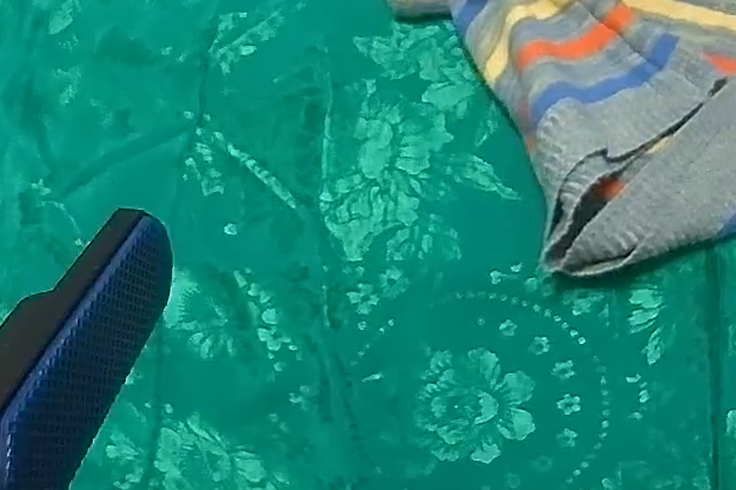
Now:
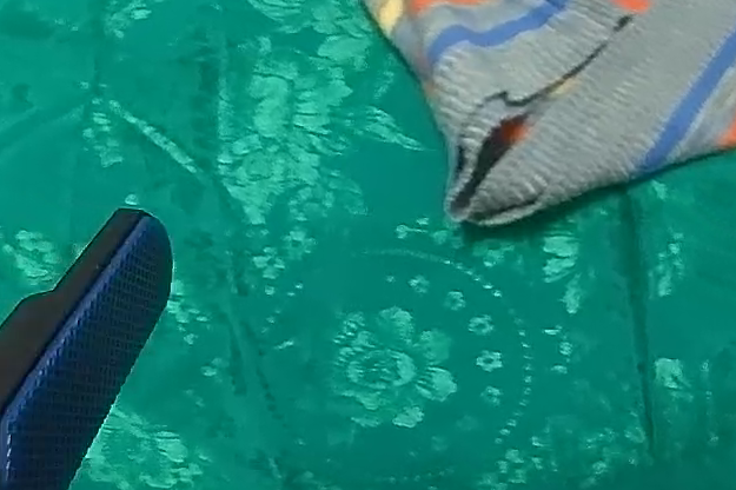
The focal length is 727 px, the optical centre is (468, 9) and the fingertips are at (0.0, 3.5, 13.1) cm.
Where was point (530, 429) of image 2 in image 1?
[602, 471]
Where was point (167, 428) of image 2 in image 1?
[247, 449]
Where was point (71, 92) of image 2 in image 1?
[174, 121]
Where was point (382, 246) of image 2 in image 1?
[474, 290]
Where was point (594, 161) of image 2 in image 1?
[684, 220]
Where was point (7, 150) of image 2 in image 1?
[106, 172]
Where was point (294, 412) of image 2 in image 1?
[376, 442]
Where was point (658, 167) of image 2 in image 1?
out of view
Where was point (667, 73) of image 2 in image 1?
out of view
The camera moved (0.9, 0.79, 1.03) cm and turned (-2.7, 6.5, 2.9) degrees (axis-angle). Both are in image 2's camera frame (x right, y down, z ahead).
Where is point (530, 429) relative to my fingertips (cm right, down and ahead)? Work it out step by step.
In image 1: (602, 471)
Lens distortion: too large to triangulate
Depth by eye ~ 22.2 cm
Right of the camera ~ 2.1 cm
Down from the camera ~ 14.6 cm
Offset = (right, down, depth) - fingertips = (2.1, 14.6, 22.2) - (0.0, 3.5, 13.1) = (2.1, 11.1, 9.1) cm
Between the fingers? no
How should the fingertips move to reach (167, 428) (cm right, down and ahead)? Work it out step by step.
In image 1: (247, 449)
Lens distortion: too large to triangulate
Depth by eye ~ 21.5 cm
Right of the camera ~ -10.9 cm
Down from the camera ~ 15.2 cm
Offset = (right, down, depth) - fingertips = (-10.9, 15.2, 21.5) - (0.0, 3.5, 13.1) = (-10.9, 11.7, 8.4) cm
Between the fingers? no
